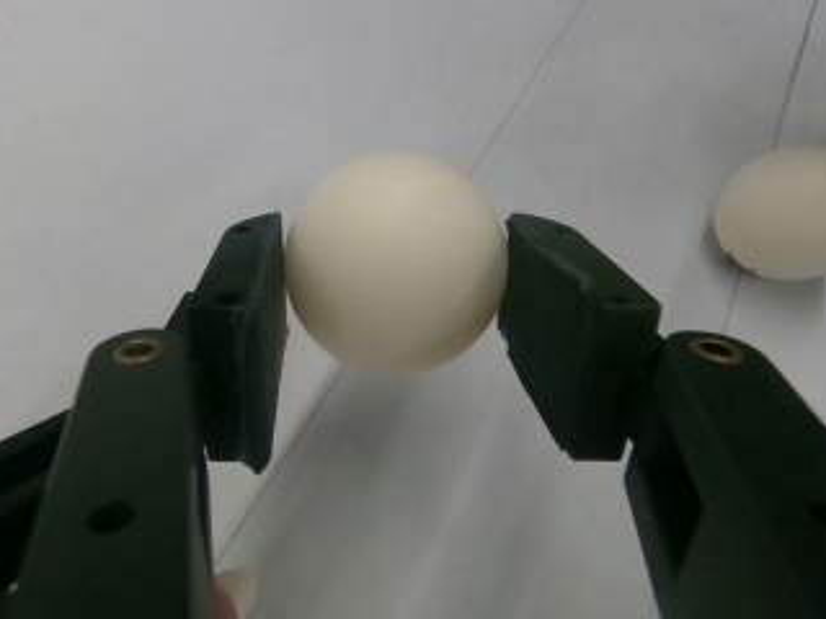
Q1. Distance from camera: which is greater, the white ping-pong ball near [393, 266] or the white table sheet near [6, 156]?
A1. white table sheet

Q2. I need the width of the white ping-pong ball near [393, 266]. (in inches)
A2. 1.4

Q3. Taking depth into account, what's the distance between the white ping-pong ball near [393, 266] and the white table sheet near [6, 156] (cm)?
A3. 15.2

